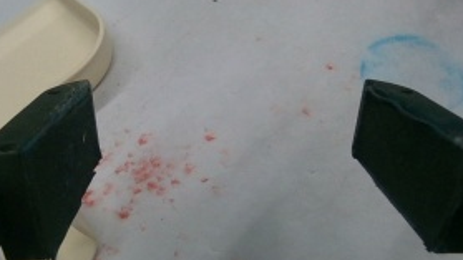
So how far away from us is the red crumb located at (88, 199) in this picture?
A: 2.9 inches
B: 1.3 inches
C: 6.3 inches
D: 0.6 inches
C: 6.3 inches
